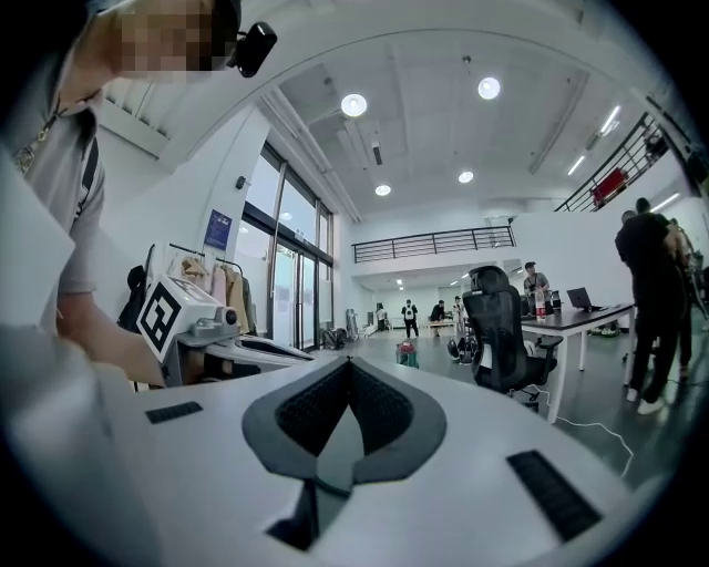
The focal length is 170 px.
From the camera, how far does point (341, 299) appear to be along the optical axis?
541.6cm

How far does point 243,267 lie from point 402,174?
5720 mm

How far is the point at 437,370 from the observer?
2.263 metres

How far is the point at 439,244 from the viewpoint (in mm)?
5817

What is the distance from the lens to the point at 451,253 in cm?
547.5

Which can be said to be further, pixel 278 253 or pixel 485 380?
pixel 278 253

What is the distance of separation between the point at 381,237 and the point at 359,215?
128.7cm

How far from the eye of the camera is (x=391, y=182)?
5556 millimetres

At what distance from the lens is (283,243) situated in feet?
11.095

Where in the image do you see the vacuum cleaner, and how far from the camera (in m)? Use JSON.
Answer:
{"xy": [407, 354], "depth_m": 2.369}

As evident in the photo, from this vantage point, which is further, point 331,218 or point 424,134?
point 331,218

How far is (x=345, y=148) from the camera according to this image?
413.3 centimetres

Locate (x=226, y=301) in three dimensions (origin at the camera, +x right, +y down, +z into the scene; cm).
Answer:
(-119.7, 24.2, 141.7)

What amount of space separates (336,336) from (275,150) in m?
4.889

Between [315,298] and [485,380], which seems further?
[315,298]

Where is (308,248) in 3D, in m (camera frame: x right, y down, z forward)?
(-1.048, -0.730, 4.201)

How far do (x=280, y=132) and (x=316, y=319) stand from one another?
4597 millimetres

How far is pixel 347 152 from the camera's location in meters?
4.265
